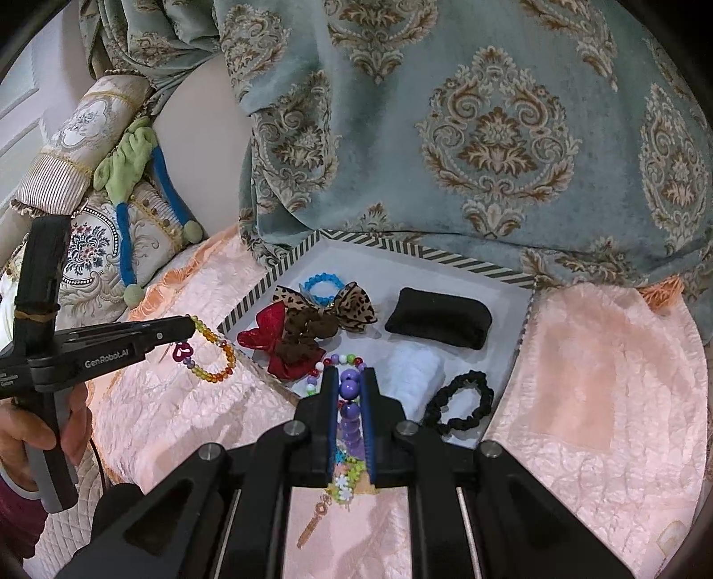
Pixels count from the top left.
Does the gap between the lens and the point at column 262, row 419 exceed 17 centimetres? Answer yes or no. Yes
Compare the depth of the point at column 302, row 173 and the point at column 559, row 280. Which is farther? point at column 302, row 173
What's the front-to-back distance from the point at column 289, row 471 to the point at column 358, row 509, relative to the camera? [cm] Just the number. 11.3
